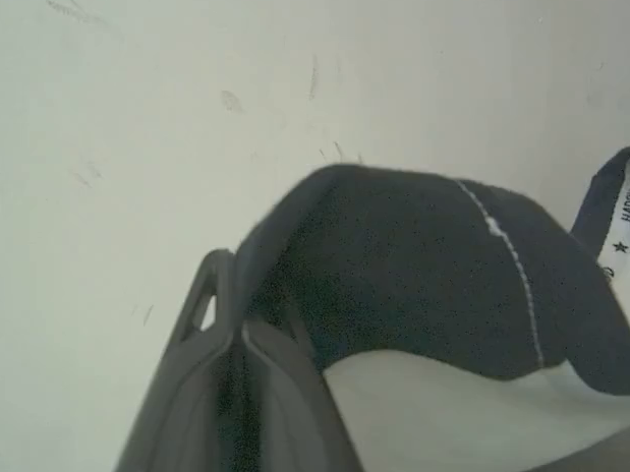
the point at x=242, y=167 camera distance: 32.1 centimeters.
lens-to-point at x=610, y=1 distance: 43.7 centimeters.
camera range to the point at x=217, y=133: 30.6 centimeters.
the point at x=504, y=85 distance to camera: 40.7 centimeters.
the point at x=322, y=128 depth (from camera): 34.0 centimeters.
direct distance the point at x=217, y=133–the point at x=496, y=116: 23.4 centimeters.
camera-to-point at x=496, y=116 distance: 41.3 centimeters.
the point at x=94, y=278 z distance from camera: 29.8 centimeters.
